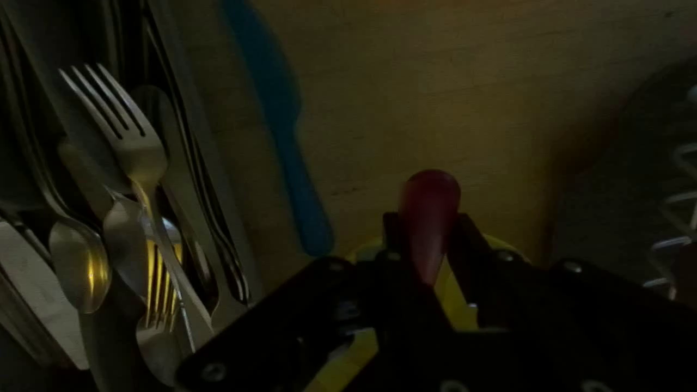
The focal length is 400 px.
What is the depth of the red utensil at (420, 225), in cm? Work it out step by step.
Physical size ≈ 1.9 cm
Endpoints: (402, 222), (450, 231)
Size in pixels = sqrt((450 - 402)^2 + (231 - 222)^2) = 49 px
Depth = focal length * physical size / size in pixels = 400 * 1.9 / 49 = 15.5 cm
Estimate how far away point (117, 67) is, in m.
0.20
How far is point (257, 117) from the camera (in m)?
0.23
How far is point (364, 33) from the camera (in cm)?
21.9
